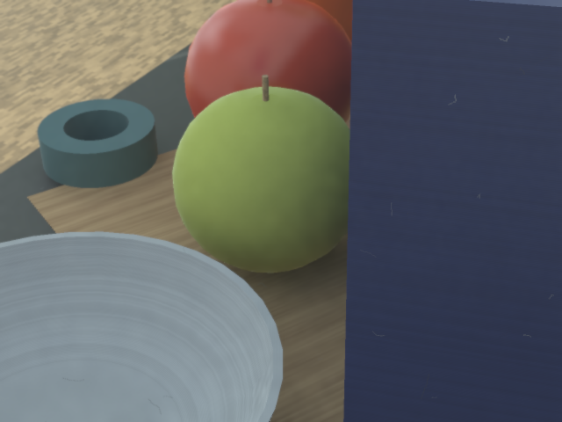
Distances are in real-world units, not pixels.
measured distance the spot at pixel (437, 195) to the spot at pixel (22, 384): 188 millimetres
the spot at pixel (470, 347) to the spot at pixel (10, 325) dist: 185 millimetres
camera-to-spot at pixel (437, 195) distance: 219 millimetres
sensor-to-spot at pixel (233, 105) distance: 374 millimetres
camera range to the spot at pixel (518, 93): 201 millimetres
